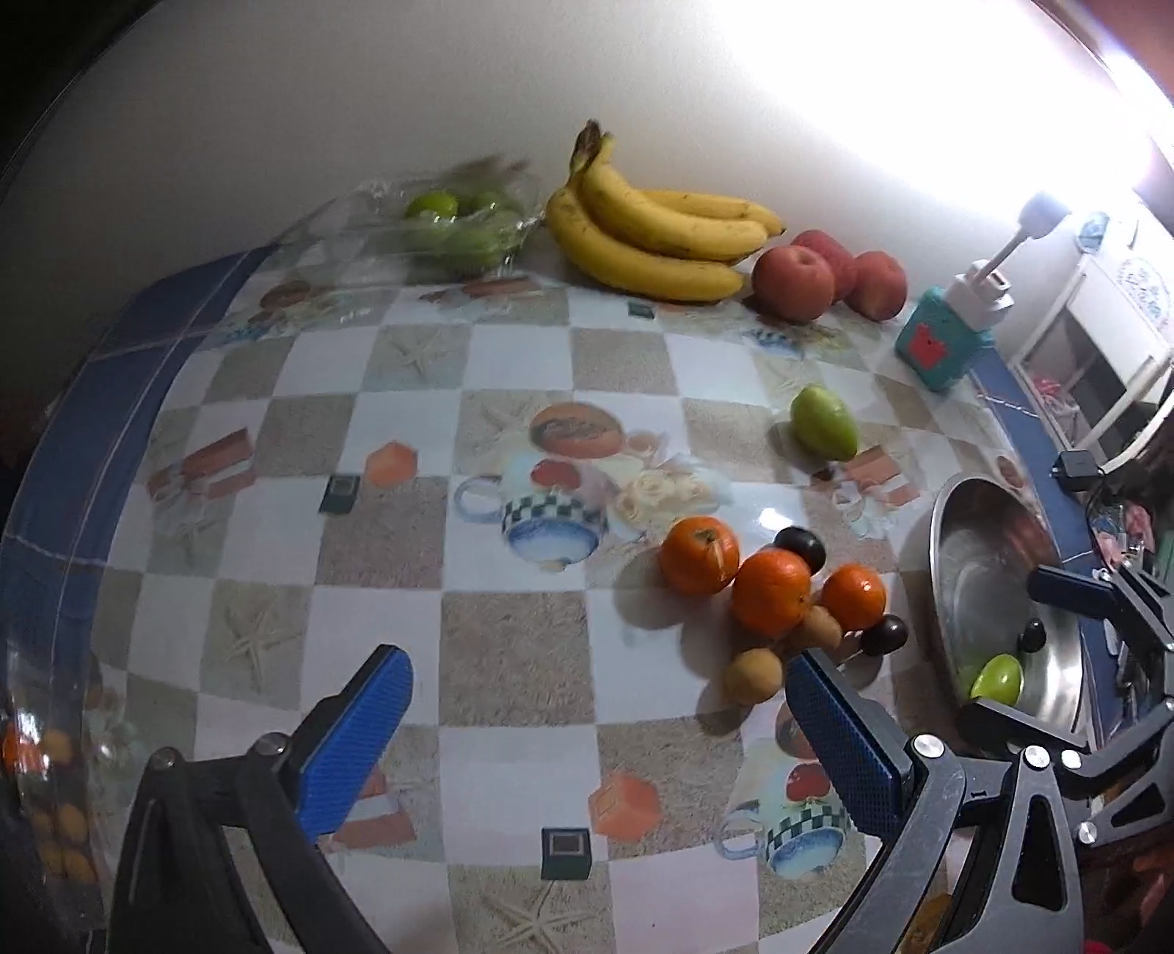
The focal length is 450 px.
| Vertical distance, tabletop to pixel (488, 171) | 4.8 centimetres |
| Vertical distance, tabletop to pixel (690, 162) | 8.2 centimetres |
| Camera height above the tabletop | 19.7 centimetres |
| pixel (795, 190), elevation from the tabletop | 8.4 centimetres |
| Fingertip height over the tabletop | 6.7 centimetres |
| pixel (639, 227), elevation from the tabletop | 5.3 centimetres |
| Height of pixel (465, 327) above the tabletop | 0.0 centimetres |
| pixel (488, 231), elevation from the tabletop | 3.8 centimetres |
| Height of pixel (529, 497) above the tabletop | 0.0 centimetres |
